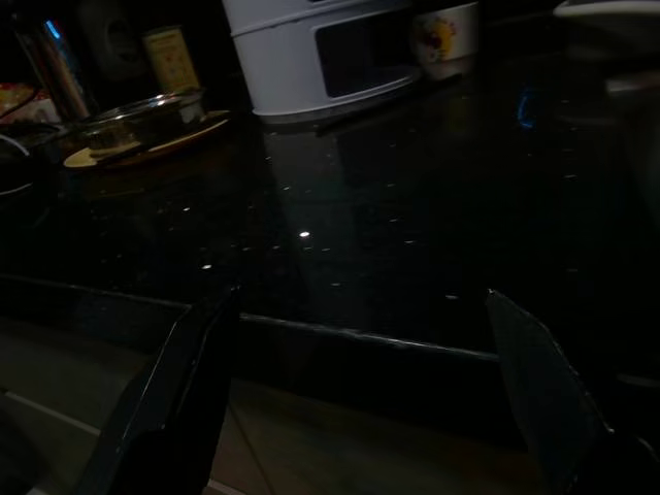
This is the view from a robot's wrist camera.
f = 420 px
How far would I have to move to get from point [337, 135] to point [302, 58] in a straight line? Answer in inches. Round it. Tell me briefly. approx 5 inches
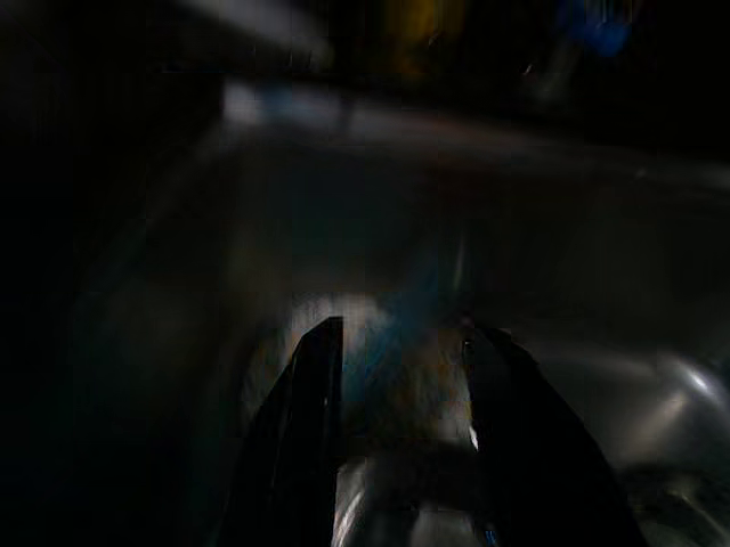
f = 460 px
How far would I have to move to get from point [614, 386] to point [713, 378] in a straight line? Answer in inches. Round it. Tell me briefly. approx 3 inches
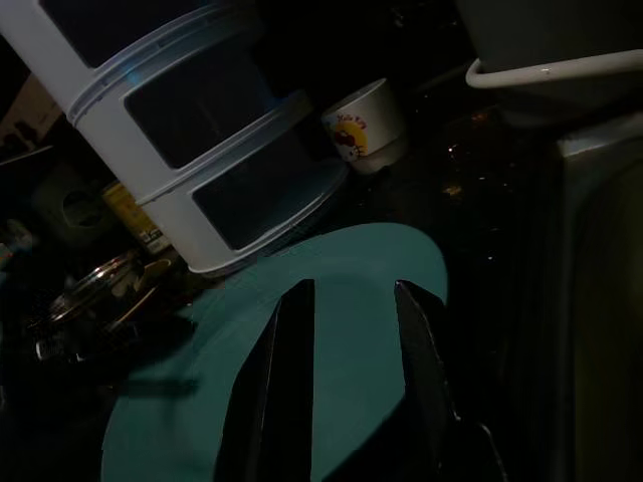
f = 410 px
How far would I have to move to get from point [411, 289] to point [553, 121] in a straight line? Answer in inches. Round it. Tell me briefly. approx 11 inches
